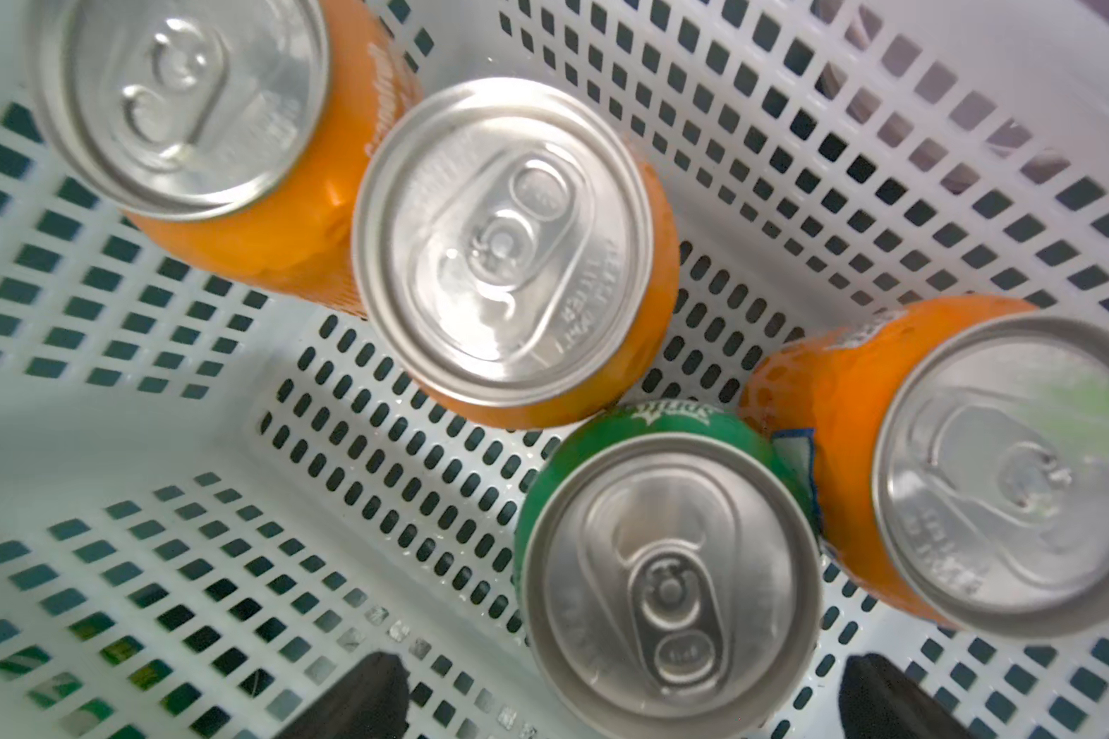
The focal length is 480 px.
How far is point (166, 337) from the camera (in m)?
0.162
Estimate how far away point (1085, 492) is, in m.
0.088
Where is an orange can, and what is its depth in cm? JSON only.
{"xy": [517, 242], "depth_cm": 8.8}
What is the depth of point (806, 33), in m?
0.126
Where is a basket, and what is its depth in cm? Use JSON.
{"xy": [211, 512], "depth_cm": 18.0}
